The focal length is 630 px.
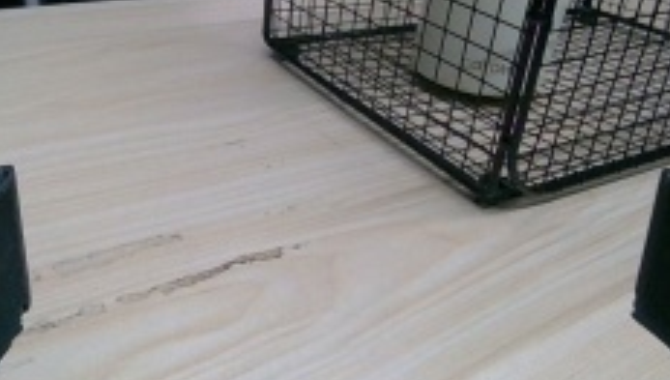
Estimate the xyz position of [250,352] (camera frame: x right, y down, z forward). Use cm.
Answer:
(-2.6, 4.9, 19.2)

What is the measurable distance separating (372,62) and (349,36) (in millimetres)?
30

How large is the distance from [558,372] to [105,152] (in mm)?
207

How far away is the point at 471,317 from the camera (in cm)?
21.6

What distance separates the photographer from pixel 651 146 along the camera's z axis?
34.4 centimetres

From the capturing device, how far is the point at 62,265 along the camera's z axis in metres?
0.22

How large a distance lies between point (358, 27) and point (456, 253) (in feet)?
0.92

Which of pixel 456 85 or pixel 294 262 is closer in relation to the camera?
pixel 294 262

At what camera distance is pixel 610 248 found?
0.856 feet

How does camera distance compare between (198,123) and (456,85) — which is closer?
(198,123)

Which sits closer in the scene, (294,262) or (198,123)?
(294,262)

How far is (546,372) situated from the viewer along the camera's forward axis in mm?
199

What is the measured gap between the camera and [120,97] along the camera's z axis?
1.109 feet

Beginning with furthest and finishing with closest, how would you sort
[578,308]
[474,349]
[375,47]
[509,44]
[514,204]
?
[375,47]
[509,44]
[514,204]
[578,308]
[474,349]

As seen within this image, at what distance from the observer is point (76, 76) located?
14.10 inches

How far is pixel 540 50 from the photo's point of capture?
0.756 ft

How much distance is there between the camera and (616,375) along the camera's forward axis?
0.660 feet

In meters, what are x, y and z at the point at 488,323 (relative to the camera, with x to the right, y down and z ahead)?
(0.050, 0.043, 0.216)

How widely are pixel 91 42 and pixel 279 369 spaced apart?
305 mm

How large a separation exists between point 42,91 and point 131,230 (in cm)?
14.9

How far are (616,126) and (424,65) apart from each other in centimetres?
11.1

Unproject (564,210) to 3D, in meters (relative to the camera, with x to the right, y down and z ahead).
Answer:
(0.097, 0.008, 0.282)

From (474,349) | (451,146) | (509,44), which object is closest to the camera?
(474,349)
